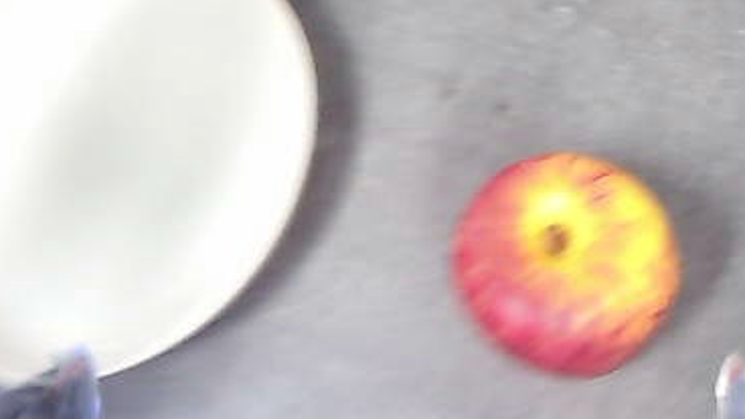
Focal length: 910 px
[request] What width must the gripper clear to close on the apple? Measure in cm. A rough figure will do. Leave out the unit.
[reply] 7
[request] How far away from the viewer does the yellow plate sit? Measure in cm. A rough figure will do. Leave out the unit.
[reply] 41
